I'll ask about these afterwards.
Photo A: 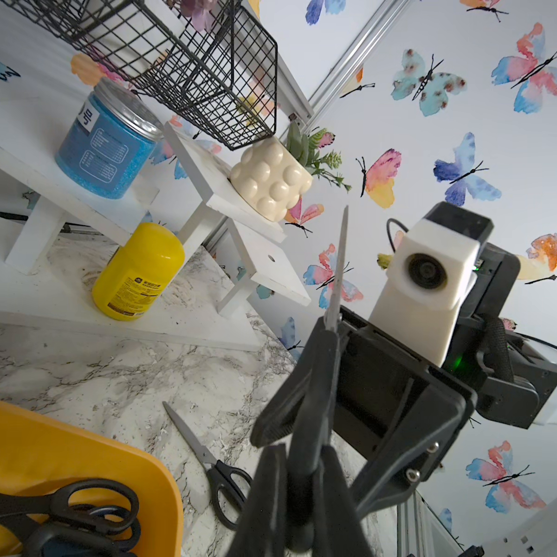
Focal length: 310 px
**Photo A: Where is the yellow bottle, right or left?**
Left

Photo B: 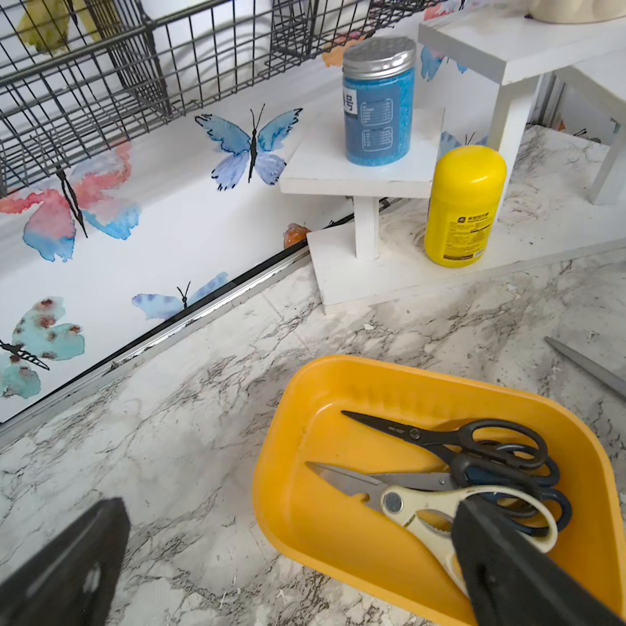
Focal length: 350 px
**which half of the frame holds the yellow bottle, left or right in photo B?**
Right

